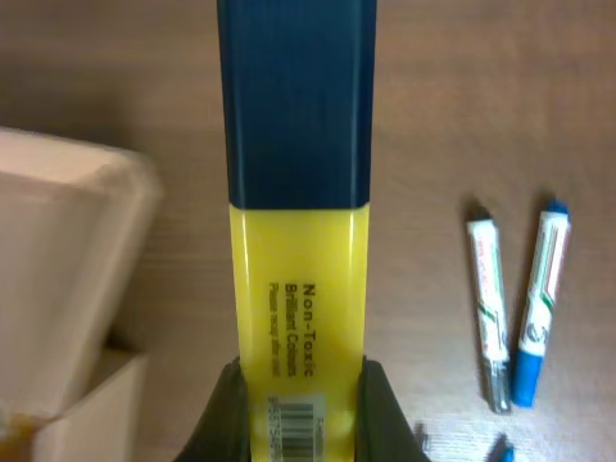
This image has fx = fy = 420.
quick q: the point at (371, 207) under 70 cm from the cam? yes
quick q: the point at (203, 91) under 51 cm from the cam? yes
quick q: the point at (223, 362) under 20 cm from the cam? no
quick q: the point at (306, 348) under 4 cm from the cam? no
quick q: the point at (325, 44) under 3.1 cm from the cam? no
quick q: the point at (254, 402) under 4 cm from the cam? no
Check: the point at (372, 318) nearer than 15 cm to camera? no
